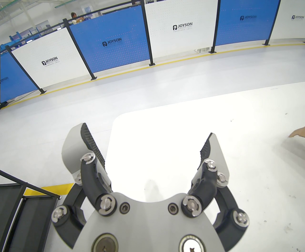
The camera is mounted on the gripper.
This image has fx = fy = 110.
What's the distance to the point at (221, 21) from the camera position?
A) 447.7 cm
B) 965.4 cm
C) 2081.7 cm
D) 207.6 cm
D
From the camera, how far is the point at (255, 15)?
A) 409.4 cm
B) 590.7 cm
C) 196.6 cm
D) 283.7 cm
C
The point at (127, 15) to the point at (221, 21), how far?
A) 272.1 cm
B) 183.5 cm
B
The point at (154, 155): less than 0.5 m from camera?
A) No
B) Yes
B
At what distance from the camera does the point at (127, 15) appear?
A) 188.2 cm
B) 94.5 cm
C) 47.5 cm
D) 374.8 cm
A
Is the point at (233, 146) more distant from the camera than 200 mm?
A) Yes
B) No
A
